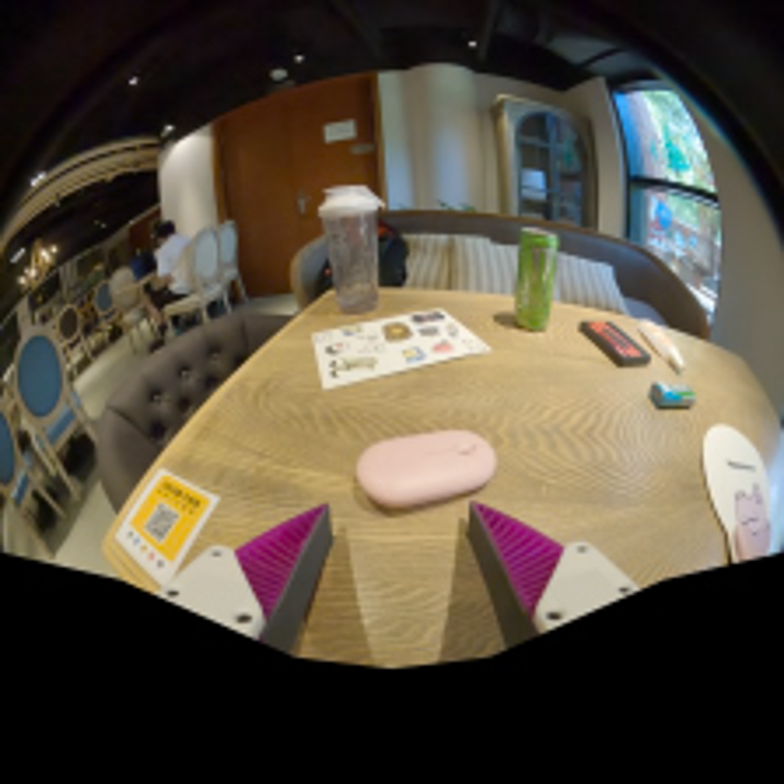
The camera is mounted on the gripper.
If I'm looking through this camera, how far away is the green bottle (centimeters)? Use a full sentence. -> By my estimate, the green bottle is 36.6 cm from the camera.
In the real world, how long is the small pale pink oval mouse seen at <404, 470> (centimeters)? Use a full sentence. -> The length of the small pale pink oval mouse seen at <404, 470> is about 10.3 cm.
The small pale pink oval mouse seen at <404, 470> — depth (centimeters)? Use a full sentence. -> In this image, the depth of the small pale pink oval mouse seen at <404, 470> is roughly 21.6 cm.
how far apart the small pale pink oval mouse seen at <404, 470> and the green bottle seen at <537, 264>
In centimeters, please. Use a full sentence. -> Measured point to point, the small pale pink oval mouse seen at <404, 470> and the green bottle seen at <537, 264> are 33.8 cm apart.
